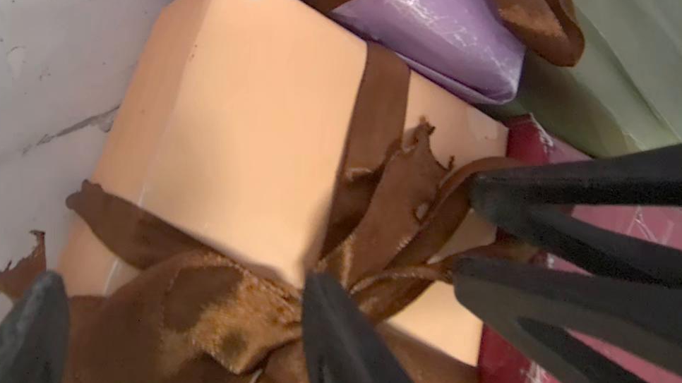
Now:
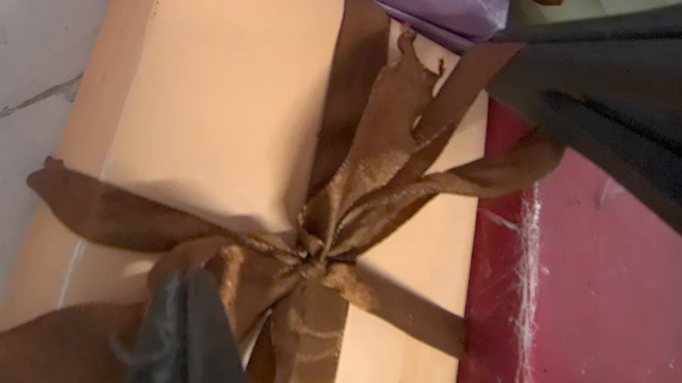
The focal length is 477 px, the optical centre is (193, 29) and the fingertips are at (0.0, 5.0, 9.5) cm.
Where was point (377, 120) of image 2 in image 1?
[388, 198]
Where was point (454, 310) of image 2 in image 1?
[466, 360]
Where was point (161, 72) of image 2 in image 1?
[195, 112]
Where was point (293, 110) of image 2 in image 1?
[317, 158]
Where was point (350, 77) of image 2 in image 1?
[371, 123]
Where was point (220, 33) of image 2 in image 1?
[252, 77]
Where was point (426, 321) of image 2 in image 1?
[437, 374]
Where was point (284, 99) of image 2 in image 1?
[309, 146]
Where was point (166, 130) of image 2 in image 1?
[198, 165]
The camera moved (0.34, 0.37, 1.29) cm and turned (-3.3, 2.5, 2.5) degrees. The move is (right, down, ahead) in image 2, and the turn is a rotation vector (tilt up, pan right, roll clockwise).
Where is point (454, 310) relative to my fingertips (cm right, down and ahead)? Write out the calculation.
In image 1: (466, 360)
Lens distortion: small
Corrected for the turn = (466, 360) rotated by (3.3, -2.5, -2.5) degrees = (443, 303)
Disparity in x = 443 − 454 = -11 px
Pixels from centre = 443 − 193 = 250 px
Depth = (focal length × move right − pixels from centre × move ahead) / disparity = (477 × 0.34 − 250 × 1.29) / (-11) = (162.18 − 322.5) / (-11) = -160.32 / (-11) = 14.6 cm
Right of the camera ≈ 8.1 cm
Down from the camera ≈ 8.1 cm
Offset = (right, down, depth) − fingertips = (8.1, 8.1, 14.6) − (0.0, 5.0, 9.5) = (8.1, 3.1, 5.1) cm
Between the fingers? no
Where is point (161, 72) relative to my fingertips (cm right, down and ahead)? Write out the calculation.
In image 1: (195, 112)
Lens distortion: small
Corrected for the turn = (195, 112) rotated by (3.3, -2.5, -2.5) degrees = (177, 84)
Disparity in x = 177 − 161 = 16 px
Pixels from centre = 177 − 193 = -16 px
Depth = (focal length × move right − pixels from centre × move ahead) / disparity = (477 × 0.34 − (-16) × 1.29) / 16 = (162.18 − (-20.64)) / 16 = 182.82 / 16 = 11.4 cm
Right of the camera = (x − centre x) × depth / focal length = (161 − 193) × 11.4 / 477 = -0.8 cm
Down from the camera = (y − centre y) × depth / focal length = (72 − 29) × 11.4 / 477 = 1.0 cm
Offset = (right, down, depth) − fingertips = (-0.8, 1.0, 11.4) − (0.0, 5.0, 9.5) = (-0.8, -4.0, 1.9) cm
Between the fingers? no
